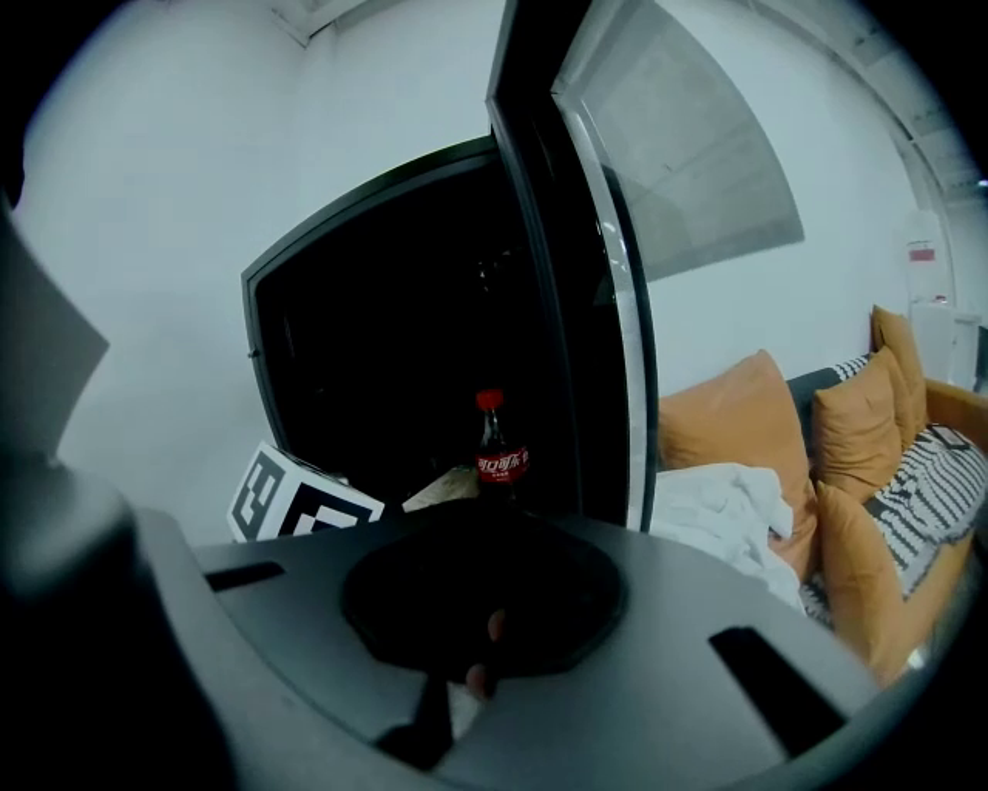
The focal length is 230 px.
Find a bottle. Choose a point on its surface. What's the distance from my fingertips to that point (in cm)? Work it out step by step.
Where the fingertips would meet: pixel (479, 498), depth ~ 10.7 cm
Bottle: pixel (502, 462), depth ~ 22.8 cm
Ahead = object depth - fingertip depth = 22.8 - 10.7 = 12.1 cm
Right of the fingertips ~ 1.6 cm
Down from the fingertips ~ 2.2 cm
Total distance = sqrt(ahead**2 + right**2 + down**2) = sqrt(12.1**2 + 1.6**2 + 2.2**2) = 12.4 cm
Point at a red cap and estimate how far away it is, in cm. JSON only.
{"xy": [488, 399], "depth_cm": 23.5}
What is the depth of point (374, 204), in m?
0.157
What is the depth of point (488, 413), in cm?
23.9
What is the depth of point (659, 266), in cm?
7.9
